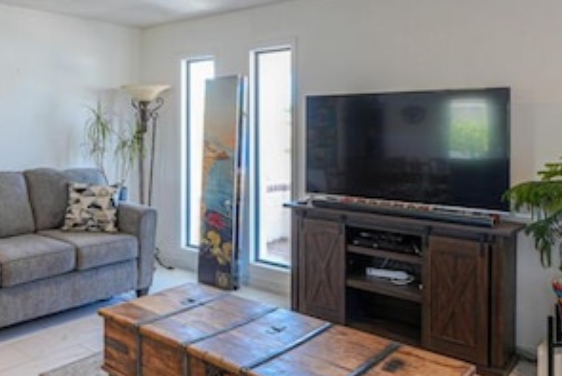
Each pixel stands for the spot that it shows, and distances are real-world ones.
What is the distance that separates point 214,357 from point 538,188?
75.8 inches

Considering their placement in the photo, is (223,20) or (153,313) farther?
(223,20)

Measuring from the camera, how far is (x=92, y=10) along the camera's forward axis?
14.3 feet

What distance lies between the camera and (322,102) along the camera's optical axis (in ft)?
13.0

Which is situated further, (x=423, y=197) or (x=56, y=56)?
(x=56, y=56)

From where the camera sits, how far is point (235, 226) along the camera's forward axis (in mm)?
4553

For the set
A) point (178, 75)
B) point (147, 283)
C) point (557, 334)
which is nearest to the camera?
point (557, 334)

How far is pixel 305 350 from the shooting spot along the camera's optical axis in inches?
96.5

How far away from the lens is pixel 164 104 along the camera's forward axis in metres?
5.18

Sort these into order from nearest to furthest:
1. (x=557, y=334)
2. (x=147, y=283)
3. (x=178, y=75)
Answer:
1. (x=557, y=334)
2. (x=147, y=283)
3. (x=178, y=75)

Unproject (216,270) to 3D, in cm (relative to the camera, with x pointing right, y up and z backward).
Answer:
(-58, -68, -465)

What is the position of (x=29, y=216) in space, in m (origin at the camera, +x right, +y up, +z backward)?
(-1.97, -0.24, -3.95)

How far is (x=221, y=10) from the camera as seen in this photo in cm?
458

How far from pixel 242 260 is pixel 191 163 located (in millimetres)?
1132

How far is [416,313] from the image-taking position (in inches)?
156

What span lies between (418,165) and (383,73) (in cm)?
79

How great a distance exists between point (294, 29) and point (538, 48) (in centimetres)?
167

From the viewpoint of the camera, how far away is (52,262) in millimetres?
3448

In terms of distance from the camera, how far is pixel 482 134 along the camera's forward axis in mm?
3451

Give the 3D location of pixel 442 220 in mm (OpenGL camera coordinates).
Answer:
(895, -166, -3496)

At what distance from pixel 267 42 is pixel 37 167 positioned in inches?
90.4

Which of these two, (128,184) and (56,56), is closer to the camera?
(56,56)

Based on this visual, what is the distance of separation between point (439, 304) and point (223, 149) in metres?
2.02
